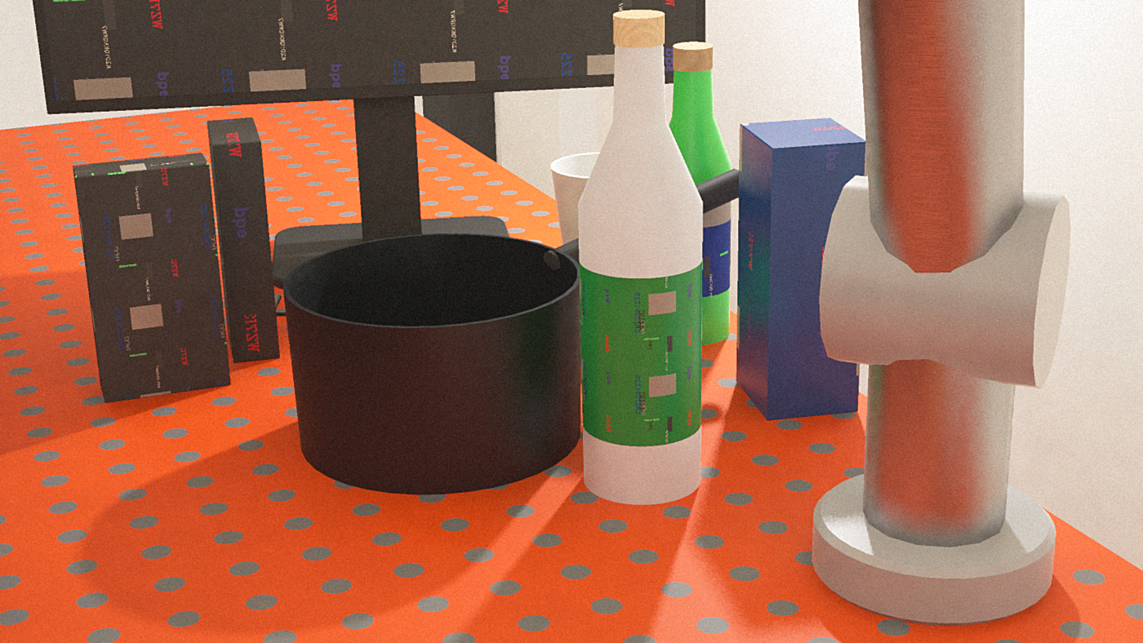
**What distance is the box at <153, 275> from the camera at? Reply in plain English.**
Close to 47.2 in.

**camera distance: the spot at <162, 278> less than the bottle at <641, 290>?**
Nope

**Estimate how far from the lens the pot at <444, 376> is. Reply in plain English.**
Its depth is about 40.7 in.

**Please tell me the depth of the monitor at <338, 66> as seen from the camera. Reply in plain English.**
It's 57.9 in away.

